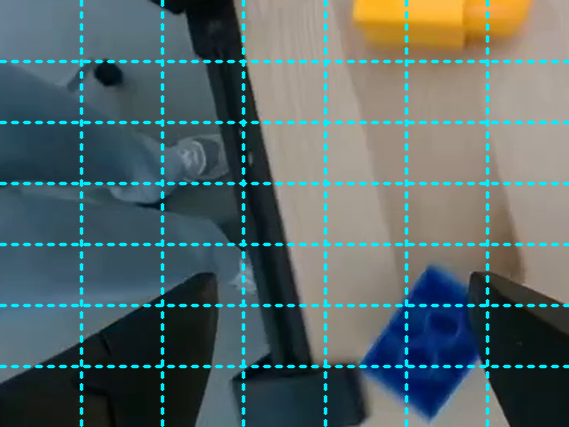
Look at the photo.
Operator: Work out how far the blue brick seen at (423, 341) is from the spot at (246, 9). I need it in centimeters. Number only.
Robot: 16.0
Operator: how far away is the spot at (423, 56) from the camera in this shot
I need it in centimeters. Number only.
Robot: 19.2
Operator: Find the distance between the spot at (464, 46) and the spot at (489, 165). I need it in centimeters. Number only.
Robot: 4.7
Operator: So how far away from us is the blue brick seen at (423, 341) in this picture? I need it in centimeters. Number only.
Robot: 17.4
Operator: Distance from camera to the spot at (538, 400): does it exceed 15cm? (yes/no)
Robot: no
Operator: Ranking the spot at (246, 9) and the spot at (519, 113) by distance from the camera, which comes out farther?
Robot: spot at (246, 9)
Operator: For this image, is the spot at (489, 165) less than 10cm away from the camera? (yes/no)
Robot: no
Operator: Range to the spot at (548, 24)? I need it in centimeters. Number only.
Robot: 17.5
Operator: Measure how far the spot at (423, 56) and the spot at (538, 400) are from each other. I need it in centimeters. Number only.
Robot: 14.7
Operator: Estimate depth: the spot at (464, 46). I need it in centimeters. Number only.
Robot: 18.6
